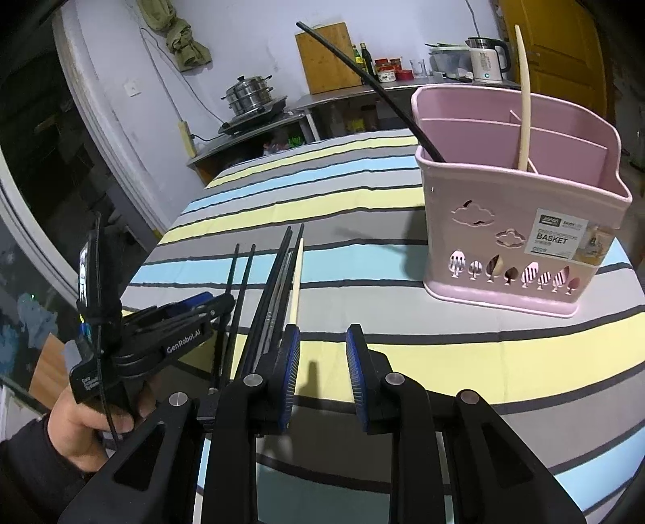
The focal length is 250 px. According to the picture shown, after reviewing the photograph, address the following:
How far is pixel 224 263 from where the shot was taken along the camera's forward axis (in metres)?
0.30

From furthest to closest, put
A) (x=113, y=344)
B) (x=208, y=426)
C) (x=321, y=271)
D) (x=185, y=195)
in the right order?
1. (x=185, y=195)
2. (x=321, y=271)
3. (x=113, y=344)
4. (x=208, y=426)

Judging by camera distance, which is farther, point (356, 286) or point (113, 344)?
point (356, 286)

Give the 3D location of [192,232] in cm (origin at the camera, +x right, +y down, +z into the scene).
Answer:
(-23.4, -7.0, 40.8)

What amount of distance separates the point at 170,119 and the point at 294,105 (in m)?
0.72

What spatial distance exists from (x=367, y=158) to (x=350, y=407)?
0.37m

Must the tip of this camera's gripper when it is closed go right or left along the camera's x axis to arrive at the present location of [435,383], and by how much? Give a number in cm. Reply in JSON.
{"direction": "right", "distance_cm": 7.3}

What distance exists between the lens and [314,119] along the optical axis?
1.05m

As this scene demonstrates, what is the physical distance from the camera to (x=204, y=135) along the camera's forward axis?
1.30 m

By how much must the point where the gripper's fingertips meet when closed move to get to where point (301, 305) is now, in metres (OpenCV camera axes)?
(-0.018, -0.006, 0.087)

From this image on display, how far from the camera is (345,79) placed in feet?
3.62

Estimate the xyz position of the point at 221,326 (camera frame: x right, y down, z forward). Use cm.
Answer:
(-10.0, 5.6, 23.1)

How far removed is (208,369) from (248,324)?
0.06 m

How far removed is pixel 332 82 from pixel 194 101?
0.88 meters

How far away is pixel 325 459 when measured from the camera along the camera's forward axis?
4.87 inches

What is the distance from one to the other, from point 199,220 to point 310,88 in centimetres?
128.4

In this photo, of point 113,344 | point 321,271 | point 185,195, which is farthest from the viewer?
point 185,195

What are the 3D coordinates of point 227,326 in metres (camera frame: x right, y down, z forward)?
(-0.092, 0.055, 0.229)

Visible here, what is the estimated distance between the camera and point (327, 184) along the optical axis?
351 millimetres

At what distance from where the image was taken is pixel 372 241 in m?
0.24

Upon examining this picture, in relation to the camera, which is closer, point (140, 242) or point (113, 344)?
point (113, 344)

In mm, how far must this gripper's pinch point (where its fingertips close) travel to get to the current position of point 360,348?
33

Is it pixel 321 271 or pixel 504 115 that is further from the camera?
pixel 321 271

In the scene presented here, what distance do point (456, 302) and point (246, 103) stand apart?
54.63 inches

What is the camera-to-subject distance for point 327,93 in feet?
3.59

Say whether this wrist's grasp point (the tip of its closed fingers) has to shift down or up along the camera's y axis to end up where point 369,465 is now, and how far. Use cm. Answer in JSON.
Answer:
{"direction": "down", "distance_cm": 8.1}

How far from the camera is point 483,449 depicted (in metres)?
0.04
